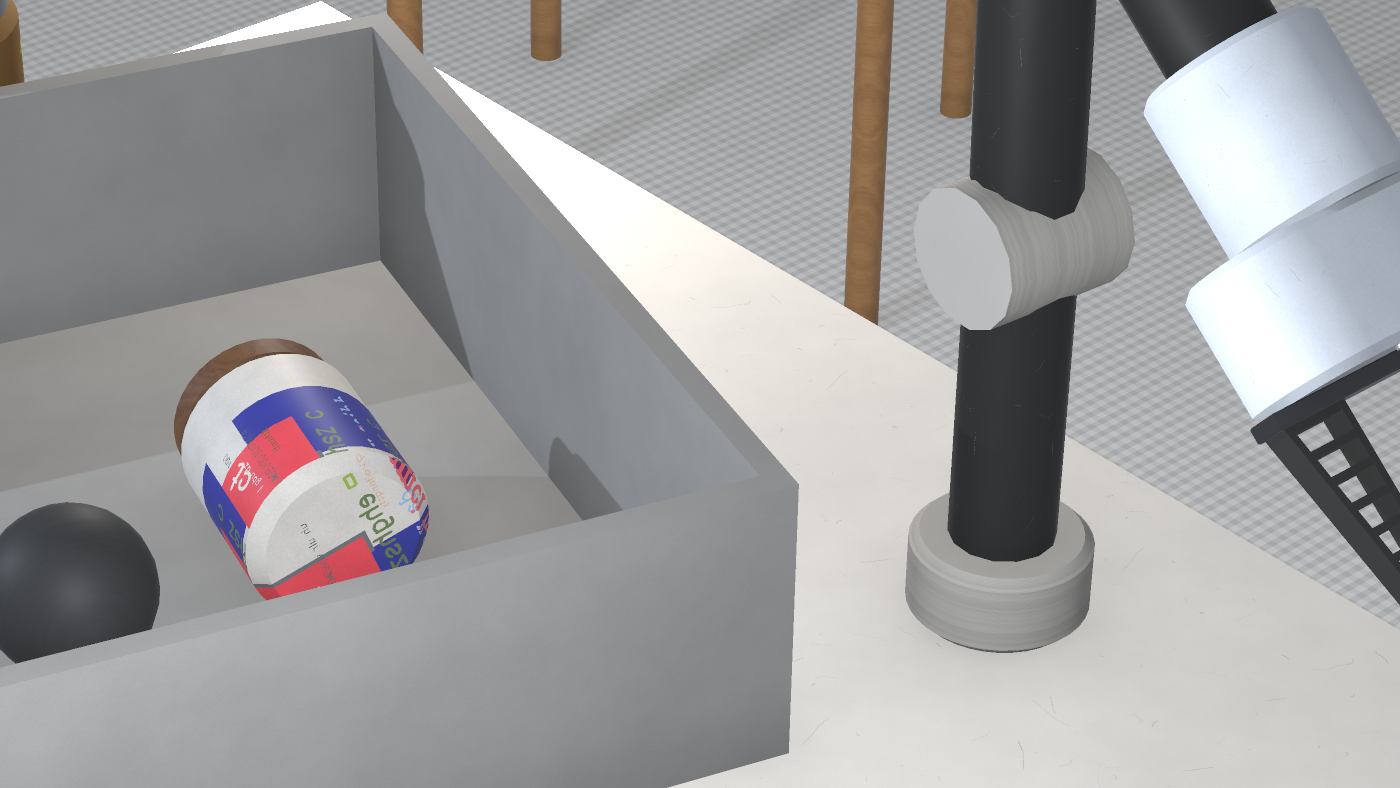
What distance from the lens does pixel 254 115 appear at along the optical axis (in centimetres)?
158.4

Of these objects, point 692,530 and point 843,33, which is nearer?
point 692,530

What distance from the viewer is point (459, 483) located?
59.13 inches

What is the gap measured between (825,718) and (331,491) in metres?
0.204

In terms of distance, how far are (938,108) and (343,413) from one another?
1.913 m

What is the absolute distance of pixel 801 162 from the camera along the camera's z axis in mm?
3188

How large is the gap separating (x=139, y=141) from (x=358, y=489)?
25.2 cm

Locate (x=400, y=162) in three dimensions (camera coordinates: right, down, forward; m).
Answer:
(-0.130, -0.100, 1.593)

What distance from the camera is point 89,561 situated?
134.9cm

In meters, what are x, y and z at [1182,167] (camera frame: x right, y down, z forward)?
(0.157, -0.074, 1.201)

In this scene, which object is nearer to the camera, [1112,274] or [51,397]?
[1112,274]

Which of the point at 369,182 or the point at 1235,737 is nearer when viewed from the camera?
the point at 1235,737

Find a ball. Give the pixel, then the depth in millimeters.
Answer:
(73, 581), 1345 millimeters

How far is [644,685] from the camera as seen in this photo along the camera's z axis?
131.3 cm

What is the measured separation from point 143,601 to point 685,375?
8.56 inches

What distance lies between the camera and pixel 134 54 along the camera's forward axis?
10.948 feet

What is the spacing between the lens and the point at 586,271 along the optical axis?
141.7 centimetres

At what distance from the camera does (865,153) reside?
9.387 ft
